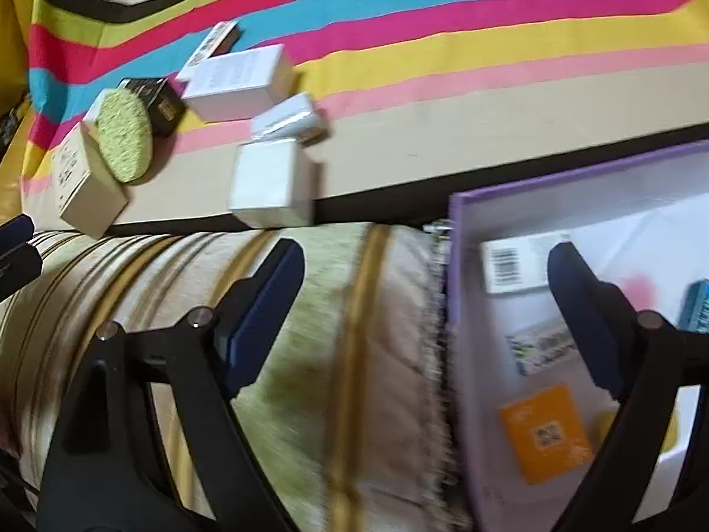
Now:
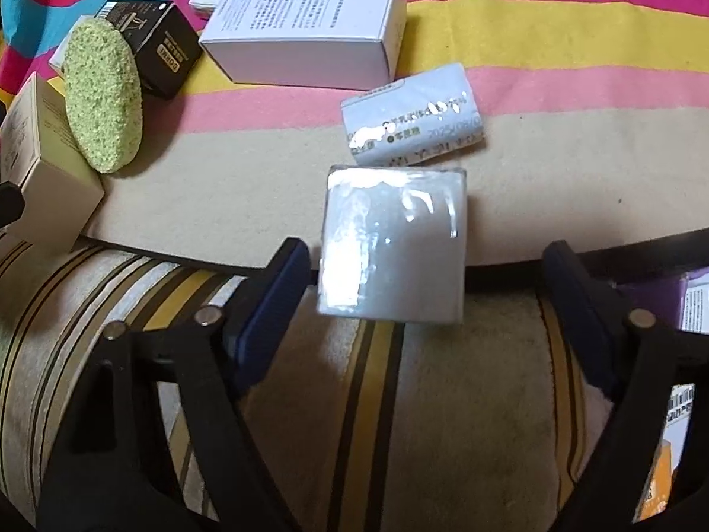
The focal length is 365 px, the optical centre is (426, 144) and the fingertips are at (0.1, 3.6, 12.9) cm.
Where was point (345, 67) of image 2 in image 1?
[253, 104]
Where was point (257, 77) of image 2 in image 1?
[216, 118]
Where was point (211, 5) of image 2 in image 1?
[188, 79]
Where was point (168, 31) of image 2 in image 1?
[164, 95]
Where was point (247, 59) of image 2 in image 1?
[207, 105]
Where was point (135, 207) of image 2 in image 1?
[146, 199]
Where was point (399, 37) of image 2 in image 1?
[288, 85]
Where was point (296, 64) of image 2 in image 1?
[233, 105]
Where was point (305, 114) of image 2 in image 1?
[240, 134]
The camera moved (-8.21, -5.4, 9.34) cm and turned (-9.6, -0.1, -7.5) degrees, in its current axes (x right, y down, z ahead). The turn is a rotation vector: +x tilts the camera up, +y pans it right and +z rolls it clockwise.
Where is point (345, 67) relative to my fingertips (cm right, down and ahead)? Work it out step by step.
In image 1: (253, 104)
Lens distortion: too large to triangulate
Depth ≈ 13.7 cm
Right of the camera ≈ -3.2 cm
Down from the camera ≈ -3.0 cm
From the fingertips = (right, down, depth) - fingertips = (-3.2, -3.0, 13.7) - (0.1, 3.6, 12.9) = (-3.3, -6.6, 0.8) cm
Between the fingers? no
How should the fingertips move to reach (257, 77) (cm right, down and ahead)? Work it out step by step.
In image 1: (216, 118)
Lens distortion: too large to triangulate
Depth ≈ 15.1 cm
Right of the camera ≈ -7.7 cm
Down from the camera ≈ -3.0 cm
From the fingertips = (right, down, depth) - fingertips = (-7.7, -3.0, 15.1) - (0.1, 3.6, 12.9) = (-7.8, -6.6, 2.2) cm
Between the fingers? no
